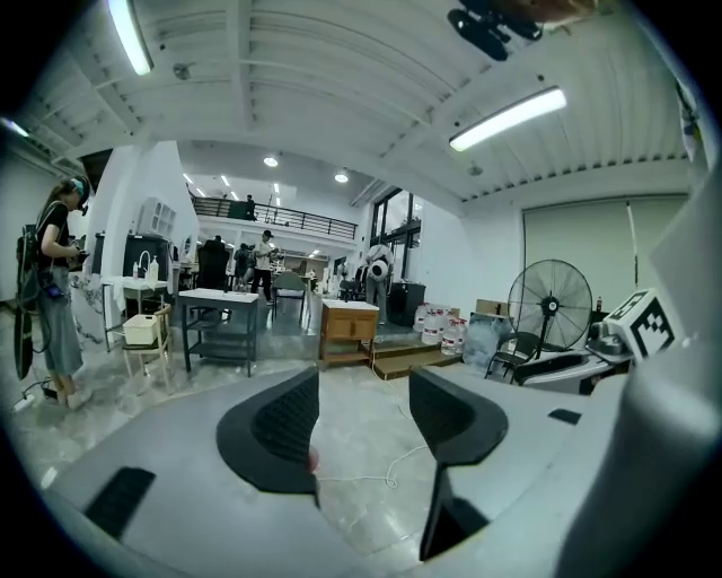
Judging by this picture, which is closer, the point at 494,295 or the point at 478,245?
the point at 494,295

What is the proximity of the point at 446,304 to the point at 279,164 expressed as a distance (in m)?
7.480

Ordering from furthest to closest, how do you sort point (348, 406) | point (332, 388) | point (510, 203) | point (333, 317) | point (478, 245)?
point (478, 245), point (510, 203), point (333, 317), point (332, 388), point (348, 406)

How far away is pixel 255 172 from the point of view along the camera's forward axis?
5365 millimetres

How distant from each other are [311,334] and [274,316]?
0.939m

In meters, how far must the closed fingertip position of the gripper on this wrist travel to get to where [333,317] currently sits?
1.722

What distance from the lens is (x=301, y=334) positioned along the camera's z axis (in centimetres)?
205.0

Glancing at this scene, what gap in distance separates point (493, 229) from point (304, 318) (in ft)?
12.263

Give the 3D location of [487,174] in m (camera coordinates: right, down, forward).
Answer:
(1.896, -1.744, 2.020)

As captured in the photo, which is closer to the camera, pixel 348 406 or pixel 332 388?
pixel 348 406

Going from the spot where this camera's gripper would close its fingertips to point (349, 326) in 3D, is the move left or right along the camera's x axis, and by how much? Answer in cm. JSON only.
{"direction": "left", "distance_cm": 19.3}

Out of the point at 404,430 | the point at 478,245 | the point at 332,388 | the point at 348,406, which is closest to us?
the point at 404,430

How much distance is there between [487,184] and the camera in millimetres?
2270

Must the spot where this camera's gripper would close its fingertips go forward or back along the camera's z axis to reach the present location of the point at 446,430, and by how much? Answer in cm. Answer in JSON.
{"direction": "back", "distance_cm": 5.3}

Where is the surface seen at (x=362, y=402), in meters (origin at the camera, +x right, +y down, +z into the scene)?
(-0.028, 1.020, 1.323)

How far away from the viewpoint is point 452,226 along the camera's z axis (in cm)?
339.4

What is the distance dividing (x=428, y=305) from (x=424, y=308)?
120mm

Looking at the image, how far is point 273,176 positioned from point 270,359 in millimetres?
7148

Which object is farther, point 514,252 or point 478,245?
point 478,245

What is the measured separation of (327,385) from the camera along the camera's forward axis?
151.8cm

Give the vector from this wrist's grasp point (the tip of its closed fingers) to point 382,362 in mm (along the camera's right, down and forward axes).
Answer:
(203, 891, 1874)

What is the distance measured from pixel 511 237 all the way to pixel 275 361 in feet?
12.878

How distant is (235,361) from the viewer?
154.7cm

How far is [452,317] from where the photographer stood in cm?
265.9

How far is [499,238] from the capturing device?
8.131 ft

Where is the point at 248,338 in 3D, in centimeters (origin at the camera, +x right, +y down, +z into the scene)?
(-109.9, 48.6, 137.7)

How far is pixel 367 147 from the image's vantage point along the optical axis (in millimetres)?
1967
